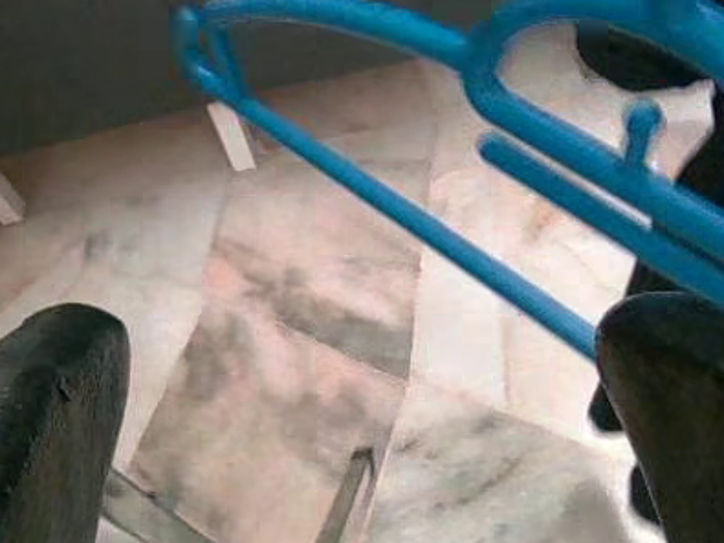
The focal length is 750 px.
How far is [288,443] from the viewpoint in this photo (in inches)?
35.49

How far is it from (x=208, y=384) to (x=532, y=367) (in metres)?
0.41

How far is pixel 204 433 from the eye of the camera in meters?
0.92

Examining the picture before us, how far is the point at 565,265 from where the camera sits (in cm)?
99.6

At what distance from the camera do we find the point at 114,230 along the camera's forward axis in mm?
1121

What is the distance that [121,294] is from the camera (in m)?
1.05

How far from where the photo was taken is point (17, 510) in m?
0.06

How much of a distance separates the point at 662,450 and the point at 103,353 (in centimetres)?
6.7

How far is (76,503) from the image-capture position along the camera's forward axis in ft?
0.25

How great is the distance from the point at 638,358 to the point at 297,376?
0.87 meters

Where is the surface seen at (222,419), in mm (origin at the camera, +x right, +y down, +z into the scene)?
(-176, 186, 929)

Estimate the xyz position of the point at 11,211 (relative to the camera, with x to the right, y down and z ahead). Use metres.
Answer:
(-0.559, -0.095, 1.158)

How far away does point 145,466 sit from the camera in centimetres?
90.6

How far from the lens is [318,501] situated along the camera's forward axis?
858 millimetres

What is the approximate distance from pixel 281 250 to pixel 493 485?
0.43m

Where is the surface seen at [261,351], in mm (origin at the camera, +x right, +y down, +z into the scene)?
(-133, 105, 974)

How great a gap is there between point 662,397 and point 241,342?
923 millimetres

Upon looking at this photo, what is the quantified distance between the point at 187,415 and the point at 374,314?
0.27 meters
